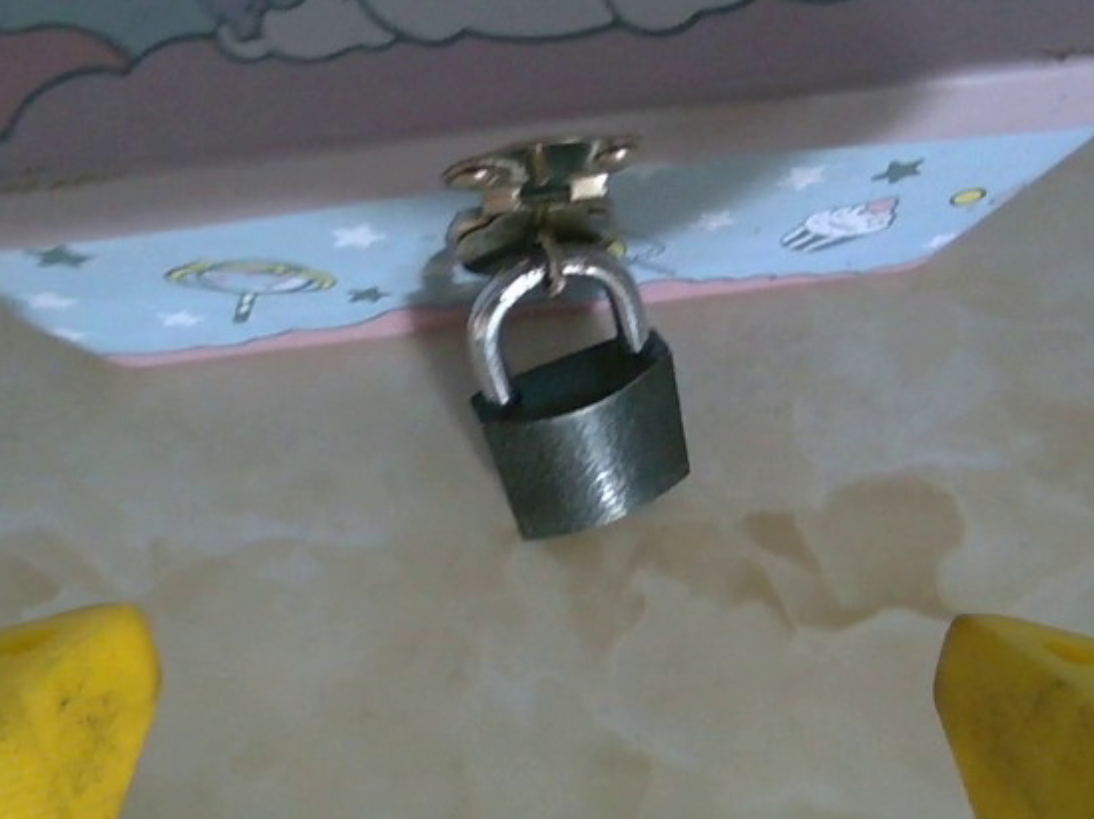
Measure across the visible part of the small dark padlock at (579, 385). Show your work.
Real size ≈ 3.1 cm
Endpoints: (481, 423), (669, 352)
Apparent size = sqrt((669 - 481)^2 + (423 - 352)^2) = 201 px
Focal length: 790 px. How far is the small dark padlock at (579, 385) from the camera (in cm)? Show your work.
Distance from the camera = focal length * real size / apparent size = 790 * 3.1 / 201 = 12.2 cm
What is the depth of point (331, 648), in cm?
13.5
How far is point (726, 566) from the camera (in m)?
0.139
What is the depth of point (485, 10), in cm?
8.0
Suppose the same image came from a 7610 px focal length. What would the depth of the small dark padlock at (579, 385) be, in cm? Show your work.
Distance from the camera = focal length * real size / apparent size = 7610 * 3.1 / 201 = 117.4 cm
